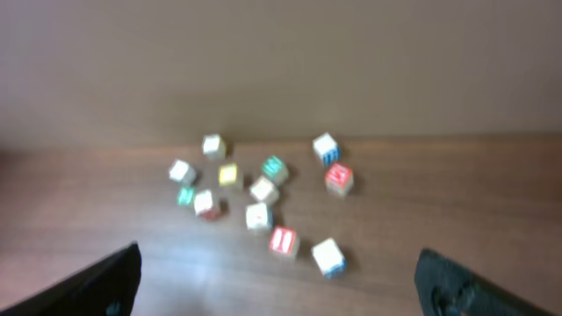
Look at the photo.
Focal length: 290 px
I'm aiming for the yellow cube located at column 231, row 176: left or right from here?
left
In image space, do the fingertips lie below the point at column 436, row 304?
no
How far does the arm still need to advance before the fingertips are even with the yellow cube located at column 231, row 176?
33.9 centimetres
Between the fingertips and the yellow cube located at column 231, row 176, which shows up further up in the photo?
the yellow cube located at column 231, row 176
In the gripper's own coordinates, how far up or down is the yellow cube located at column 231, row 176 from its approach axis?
down by 15.2 centimetres
